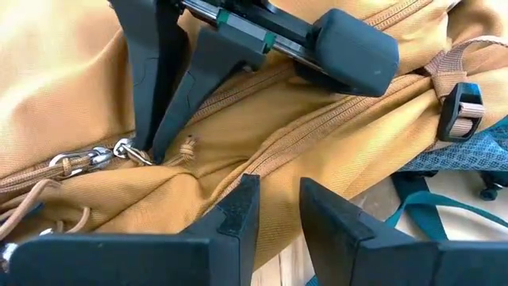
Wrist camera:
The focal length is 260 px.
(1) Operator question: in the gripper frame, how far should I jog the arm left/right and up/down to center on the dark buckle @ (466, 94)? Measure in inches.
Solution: It's 4.1 inches right and 1.4 inches up.
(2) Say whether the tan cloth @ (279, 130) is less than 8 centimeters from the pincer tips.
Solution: Yes.
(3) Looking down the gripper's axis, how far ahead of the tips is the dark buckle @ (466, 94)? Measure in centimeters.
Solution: 4.3 centimeters or so.
